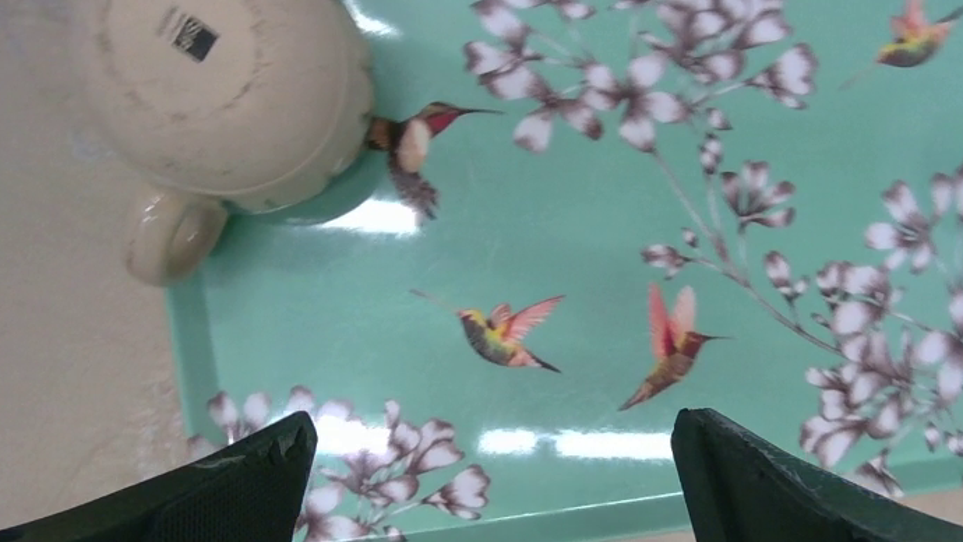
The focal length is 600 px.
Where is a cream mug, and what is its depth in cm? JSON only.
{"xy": [222, 63], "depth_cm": 19.0}
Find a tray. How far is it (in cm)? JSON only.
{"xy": [695, 190], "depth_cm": 30.6}
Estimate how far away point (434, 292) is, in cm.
29.6
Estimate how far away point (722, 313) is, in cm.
31.7
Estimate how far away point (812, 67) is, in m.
0.31
